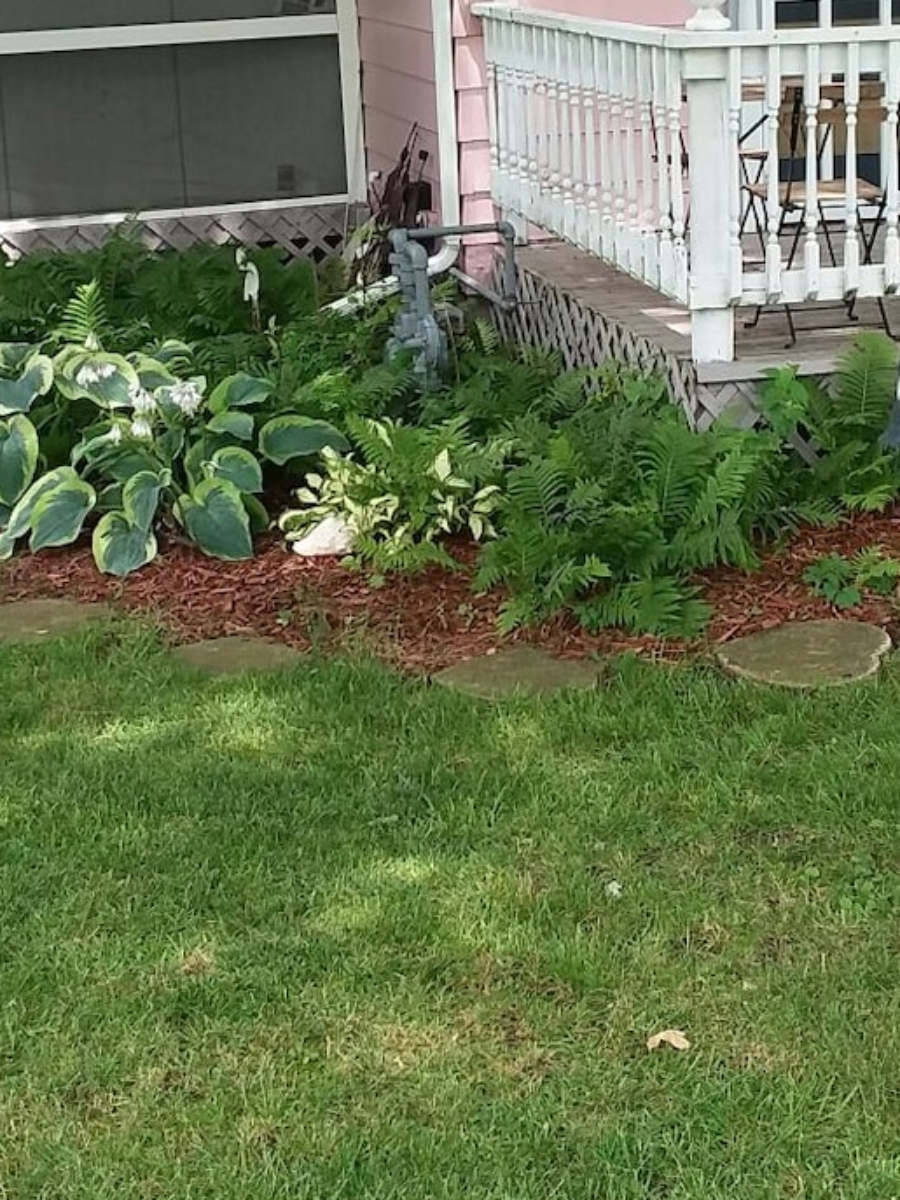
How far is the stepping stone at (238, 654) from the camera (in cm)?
536.3
